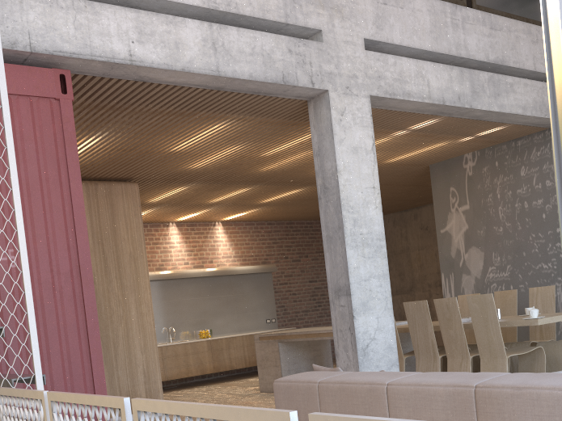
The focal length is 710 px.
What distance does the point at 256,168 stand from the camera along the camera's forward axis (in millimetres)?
10143

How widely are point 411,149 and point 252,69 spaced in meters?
4.12

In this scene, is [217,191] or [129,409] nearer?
[129,409]

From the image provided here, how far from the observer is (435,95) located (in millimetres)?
7792

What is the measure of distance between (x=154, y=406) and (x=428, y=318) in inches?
235

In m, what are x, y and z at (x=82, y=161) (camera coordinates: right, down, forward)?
(-2.33, -0.56, 8.67)

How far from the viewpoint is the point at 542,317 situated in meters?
7.04

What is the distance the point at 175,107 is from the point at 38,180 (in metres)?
2.03

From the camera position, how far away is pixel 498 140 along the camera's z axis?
32.9 ft

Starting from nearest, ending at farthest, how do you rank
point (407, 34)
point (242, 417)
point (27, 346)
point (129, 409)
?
1. point (242, 417)
2. point (129, 409)
3. point (27, 346)
4. point (407, 34)

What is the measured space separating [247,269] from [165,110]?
793 cm

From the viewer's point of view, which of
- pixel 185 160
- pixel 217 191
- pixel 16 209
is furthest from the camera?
pixel 217 191

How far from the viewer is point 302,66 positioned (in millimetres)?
6767

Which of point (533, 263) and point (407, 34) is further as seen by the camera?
point (533, 263)

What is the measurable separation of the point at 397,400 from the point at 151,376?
6324 mm

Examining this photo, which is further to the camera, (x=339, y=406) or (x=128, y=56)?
(x=128, y=56)

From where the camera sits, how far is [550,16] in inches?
93.2

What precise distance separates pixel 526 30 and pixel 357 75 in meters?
3.00

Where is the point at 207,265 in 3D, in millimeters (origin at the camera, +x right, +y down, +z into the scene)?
(-1532, 1149, 14861)

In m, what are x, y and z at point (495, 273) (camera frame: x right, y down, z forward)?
(3.13, 0.91, 10.25)

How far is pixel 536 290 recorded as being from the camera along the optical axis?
8.59m

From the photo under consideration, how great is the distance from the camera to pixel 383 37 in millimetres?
7464

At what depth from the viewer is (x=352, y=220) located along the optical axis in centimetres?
681
